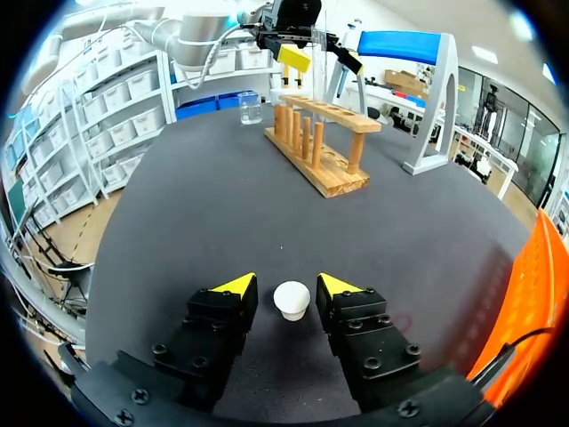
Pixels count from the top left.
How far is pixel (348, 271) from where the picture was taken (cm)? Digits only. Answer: 14.0
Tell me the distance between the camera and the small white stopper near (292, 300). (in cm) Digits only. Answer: 9.9
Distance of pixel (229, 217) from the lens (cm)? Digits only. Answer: 19.0
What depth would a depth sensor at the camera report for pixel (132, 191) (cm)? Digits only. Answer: 23.7
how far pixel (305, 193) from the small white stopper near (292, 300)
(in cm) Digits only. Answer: 14.1
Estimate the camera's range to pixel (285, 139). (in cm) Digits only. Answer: 30.0
